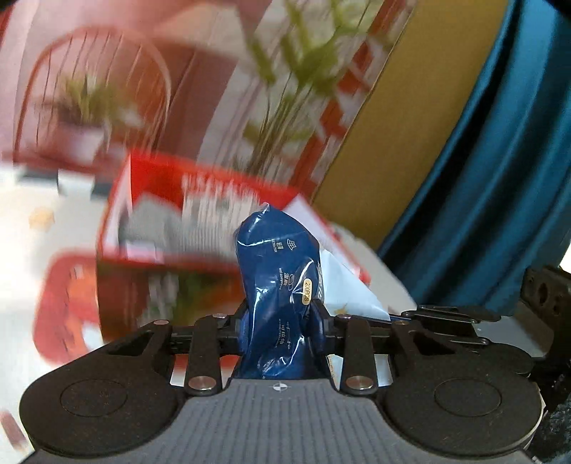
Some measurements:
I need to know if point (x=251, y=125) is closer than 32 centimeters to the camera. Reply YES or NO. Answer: NO
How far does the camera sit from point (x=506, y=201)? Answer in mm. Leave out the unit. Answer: 461
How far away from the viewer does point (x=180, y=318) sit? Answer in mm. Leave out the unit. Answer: 238
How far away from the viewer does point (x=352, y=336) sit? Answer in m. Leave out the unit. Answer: 0.086
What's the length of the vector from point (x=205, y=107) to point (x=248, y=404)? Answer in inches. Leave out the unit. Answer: 26.1
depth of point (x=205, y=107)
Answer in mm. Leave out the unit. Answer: 577
